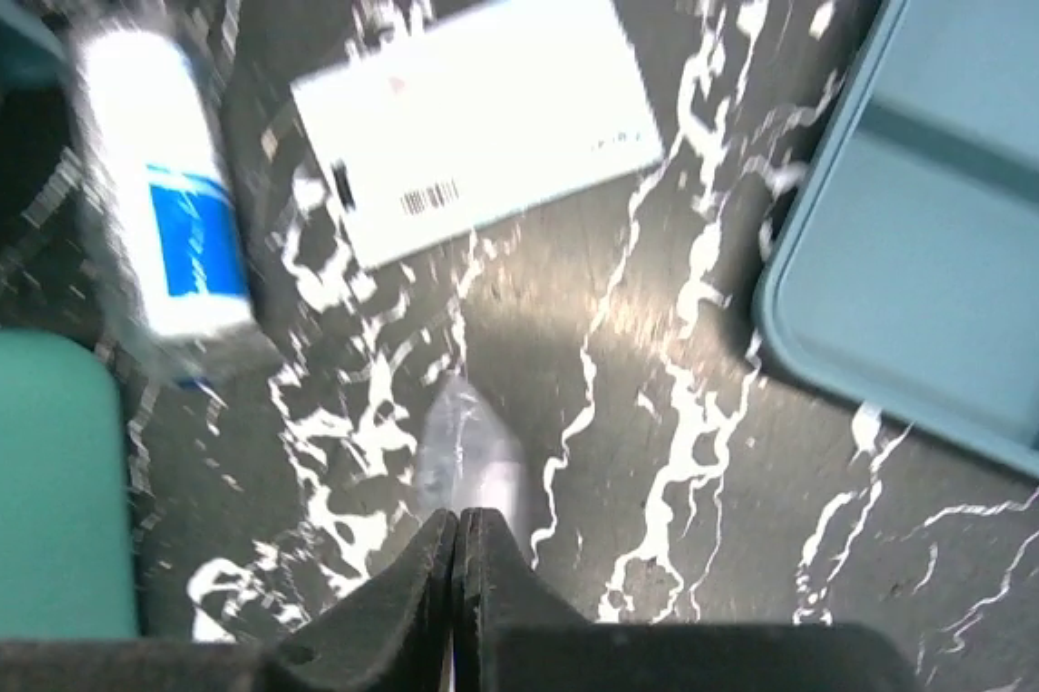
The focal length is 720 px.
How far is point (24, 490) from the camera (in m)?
0.171
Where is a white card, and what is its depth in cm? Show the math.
Pixel: (486, 116)
Opposite edges: (324, 175), (634, 60)
Size in pixels = sqrt((634 - 324)^2 + (175 - 60)^2) = 331 px
True size ≈ 10.2 cm
Depth = focal length * true size / size in pixels = 720 * 10.2 / 331 = 22.2 cm
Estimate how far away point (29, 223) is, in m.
0.232
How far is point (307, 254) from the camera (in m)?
0.230
